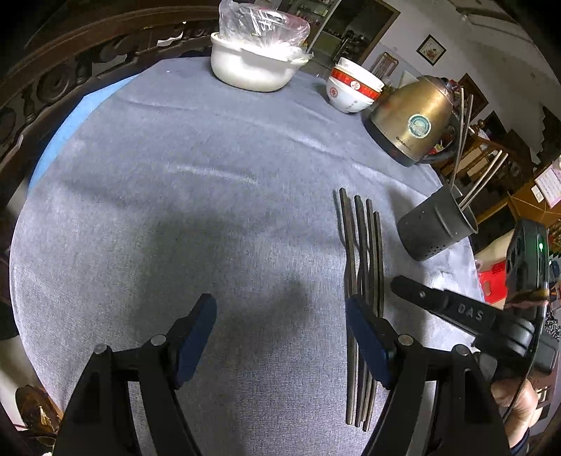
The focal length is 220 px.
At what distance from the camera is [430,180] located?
0.461 m

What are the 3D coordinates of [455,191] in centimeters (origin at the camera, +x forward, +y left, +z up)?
(22.8, -25.2, 7.0)

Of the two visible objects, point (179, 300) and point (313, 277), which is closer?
point (179, 300)

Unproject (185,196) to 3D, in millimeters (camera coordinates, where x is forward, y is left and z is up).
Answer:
(174, 83, 38)

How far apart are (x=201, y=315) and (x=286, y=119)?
0.306m

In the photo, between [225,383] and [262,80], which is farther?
[262,80]

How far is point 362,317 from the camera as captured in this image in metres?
0.093

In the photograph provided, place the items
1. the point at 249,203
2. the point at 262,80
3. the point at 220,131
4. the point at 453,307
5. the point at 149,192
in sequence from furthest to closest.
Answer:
1. the point at 262,80
2. the point at 220,131
3. the point at 249,203
4. the point at 149,192
5. the point at 453,307

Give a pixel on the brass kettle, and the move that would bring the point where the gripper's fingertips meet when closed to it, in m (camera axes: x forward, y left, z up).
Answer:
(414, 119), offset (0.187, -0.268, 0.276)

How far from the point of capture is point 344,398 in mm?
146

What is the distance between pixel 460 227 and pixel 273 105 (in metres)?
0.329

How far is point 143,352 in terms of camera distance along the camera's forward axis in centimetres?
6.2

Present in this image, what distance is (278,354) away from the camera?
147 mm

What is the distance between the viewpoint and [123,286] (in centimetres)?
12.3

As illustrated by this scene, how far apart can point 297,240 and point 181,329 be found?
0.138 metres

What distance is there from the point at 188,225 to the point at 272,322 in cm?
10.2

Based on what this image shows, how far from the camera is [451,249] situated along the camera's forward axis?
0.338 m

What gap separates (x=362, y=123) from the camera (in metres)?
0.430
